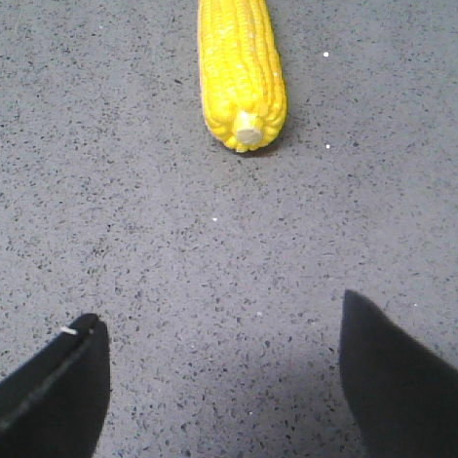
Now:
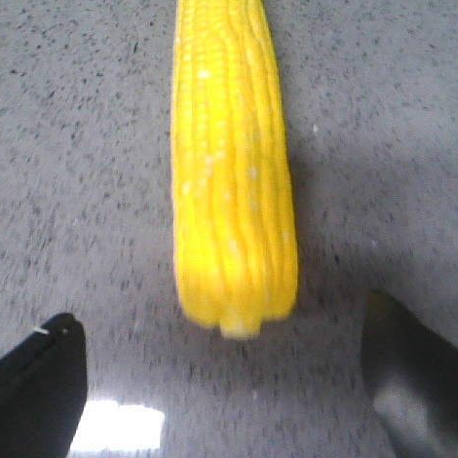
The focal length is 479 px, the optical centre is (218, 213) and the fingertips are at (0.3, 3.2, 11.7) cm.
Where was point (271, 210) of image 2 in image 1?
[265, 58]
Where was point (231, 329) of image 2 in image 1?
[241, 126]
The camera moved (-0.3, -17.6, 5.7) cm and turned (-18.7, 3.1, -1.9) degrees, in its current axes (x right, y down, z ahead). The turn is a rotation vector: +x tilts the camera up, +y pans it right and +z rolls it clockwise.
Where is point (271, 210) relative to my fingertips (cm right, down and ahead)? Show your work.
In image 1: (265, 58)
Lens distortion: small
Corrected for the turn = (265, 58) rotated by (18.7, -3.1, 1.9) degrees = (254, -140)
Disparity in y = -140 − 210 = -350 px
Pixels from centre = -140 − 213 = -353 px
Depth = (focal length × move down − pixels from centre × move ahead) / disparity = (479 × (-17.6) − (-353) × 5.7) / (-350) = (-8430.4 − (-2012.1)) / (-350) = -6418.3 / (-350) = 18.3 cm
Right of the camera = (x − centre x) × depth / focal length = (271 − 218) × 18.3 / 479 = 2.0 cm
Down from the camera = (y − centre y) × depth / focal length = (210 − 213) × 18.3 / 479 = -0.1 cm
From the fingertips = (right, down, depth) − fingertips = (2.0, -0.1, 18.3) − (0.3, 3.2, 11.7) = (1.7, -3.3, 6.6) cm
Is that point where the fingertips would close? no
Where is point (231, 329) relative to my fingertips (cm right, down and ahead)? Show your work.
In image 1: (241, 126)
Lens distortion: small
Corrected for the turn = (241, 126) rotated by (18.7, -3.1, 1.9) degrees = (222, -52)
Disparity in y = -52 − 329 = -381 px
Pixels from centre = -52 − 213 = -265 px
Depth = (focal length × move down − pixels from centre × move ahead) / disparity = (479 × (-17.6) − (-265) × 5.7) / (-381) = (-8430.4 − (-1510.5)) / (-381) = -6919.9 / (-381) = 18.2 cm
Right of the camera = (x − centre x) × depth / focal length = (231 − 218) × 18.2 / 479 = 0.5 cm
Down from the camera = (y − centre y) × depth / focal length = (329 − 213) × 18.2 / 479 = 4.4 cm
From the fingertips = (right, down, depth) − fingertips = (0.5, 4.4, 18.2) − (0.3, 3.2, 11.7) = (0.2, 1.2, 6.5) cm
Is that point where the fingertips would close? no
